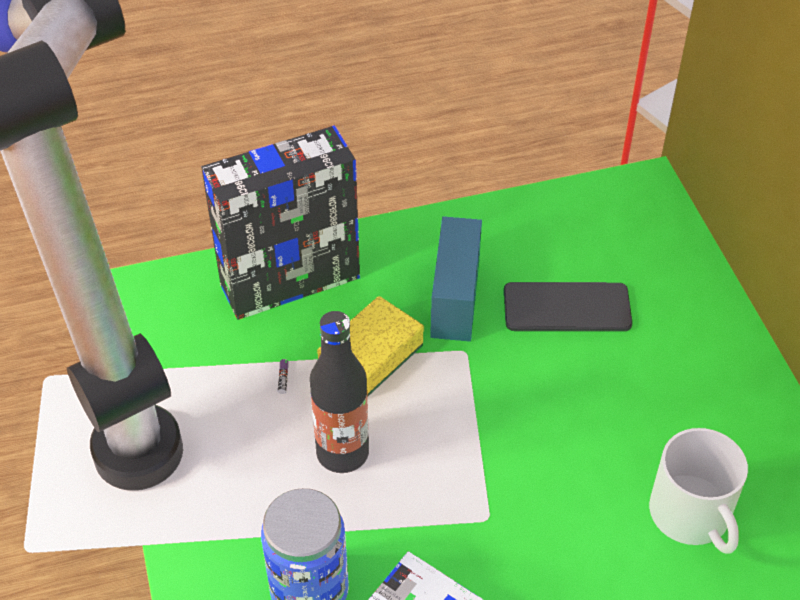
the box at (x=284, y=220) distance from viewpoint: 1.52 meters
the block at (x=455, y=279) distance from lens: 1.56 meters
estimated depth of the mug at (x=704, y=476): 1.46 meters
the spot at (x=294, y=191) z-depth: 1.50 meters
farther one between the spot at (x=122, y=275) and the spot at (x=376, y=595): the spot at (x=122, y=275)
